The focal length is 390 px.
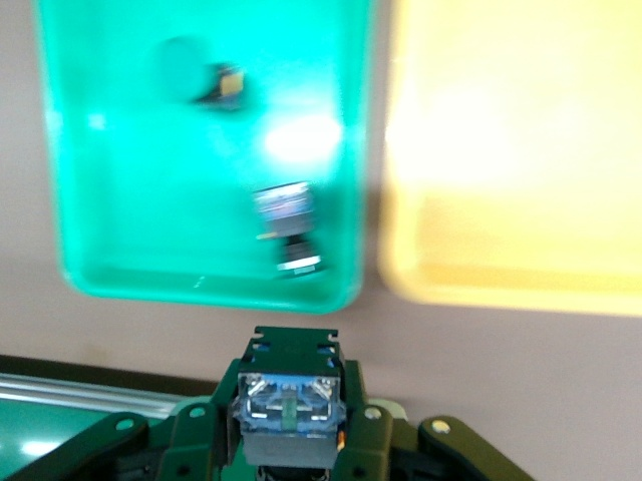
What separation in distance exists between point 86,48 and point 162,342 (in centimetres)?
26.0

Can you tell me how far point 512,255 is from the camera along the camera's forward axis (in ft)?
1.04

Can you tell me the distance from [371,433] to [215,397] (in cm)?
5.4

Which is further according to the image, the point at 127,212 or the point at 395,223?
the point at 127,212

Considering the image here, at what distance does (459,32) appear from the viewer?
0.29m

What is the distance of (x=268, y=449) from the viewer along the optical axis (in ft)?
0.41

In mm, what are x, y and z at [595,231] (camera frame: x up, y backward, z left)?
(8, -306, -216)

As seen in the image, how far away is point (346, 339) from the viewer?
1.130 feet

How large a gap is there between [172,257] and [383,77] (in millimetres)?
233

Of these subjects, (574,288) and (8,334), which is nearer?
(574,288)

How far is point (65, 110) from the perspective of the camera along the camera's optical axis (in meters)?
0.31

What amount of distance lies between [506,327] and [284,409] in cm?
26.5

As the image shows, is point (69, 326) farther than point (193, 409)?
Yes

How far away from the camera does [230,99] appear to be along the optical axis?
0.29 m

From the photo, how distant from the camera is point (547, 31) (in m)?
0.28

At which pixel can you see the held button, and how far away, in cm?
[290,405], 12.3 cm

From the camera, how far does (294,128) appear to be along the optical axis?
31.3 cm

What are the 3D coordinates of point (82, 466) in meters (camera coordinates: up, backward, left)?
(-0.054, -0.093, 0.058)
